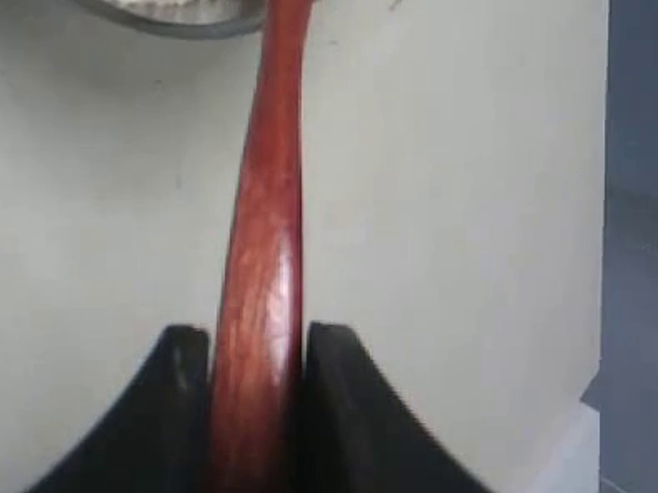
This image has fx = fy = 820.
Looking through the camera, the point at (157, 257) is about 26.3 centimeters away.
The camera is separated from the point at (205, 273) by 28.4 centimeters.
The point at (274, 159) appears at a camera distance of 11.6 centimeters.
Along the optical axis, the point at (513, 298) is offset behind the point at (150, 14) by 36.3 centimeters.
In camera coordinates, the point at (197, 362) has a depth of 10.3 centimeters.
